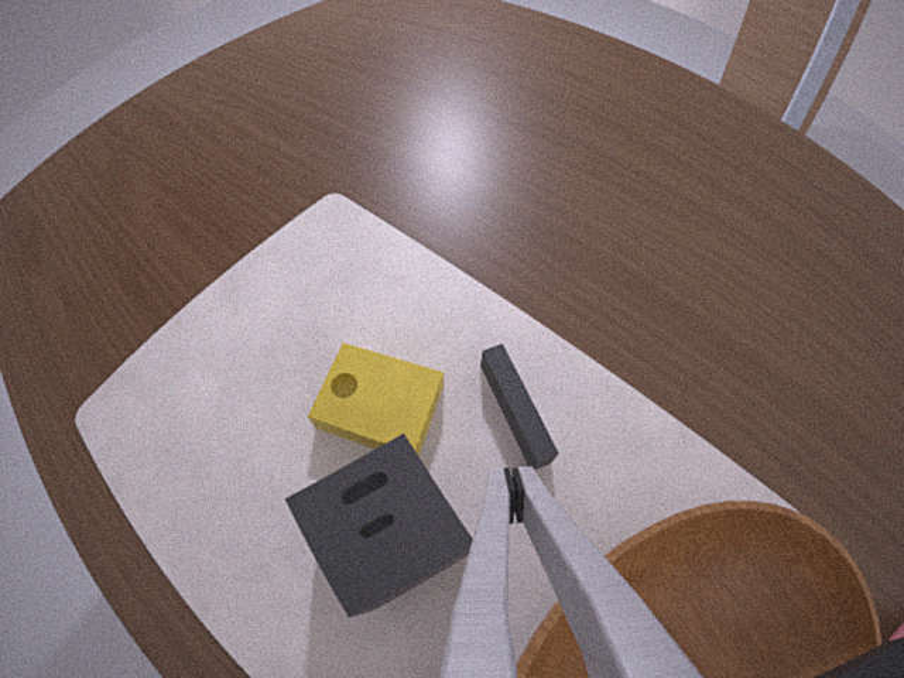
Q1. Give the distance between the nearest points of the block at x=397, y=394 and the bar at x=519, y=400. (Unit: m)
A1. 0.030 meters

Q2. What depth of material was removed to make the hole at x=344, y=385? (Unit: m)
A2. 0.010 meters

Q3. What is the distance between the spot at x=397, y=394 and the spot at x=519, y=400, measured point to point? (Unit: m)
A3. 0.078 meters

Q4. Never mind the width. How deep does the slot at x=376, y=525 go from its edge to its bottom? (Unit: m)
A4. 0.006 meters

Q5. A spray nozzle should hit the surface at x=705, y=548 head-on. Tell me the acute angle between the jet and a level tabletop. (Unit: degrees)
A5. 44°

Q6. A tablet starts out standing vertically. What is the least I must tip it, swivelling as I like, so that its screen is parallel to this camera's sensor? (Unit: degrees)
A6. 59°

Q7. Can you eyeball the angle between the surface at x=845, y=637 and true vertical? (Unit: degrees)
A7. 26°

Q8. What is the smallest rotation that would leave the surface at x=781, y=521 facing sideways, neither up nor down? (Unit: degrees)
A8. 10°

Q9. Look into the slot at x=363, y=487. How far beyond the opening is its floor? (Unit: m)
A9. 0.006 meters

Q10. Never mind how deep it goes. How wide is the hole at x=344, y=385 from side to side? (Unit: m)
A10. 0.018 meters

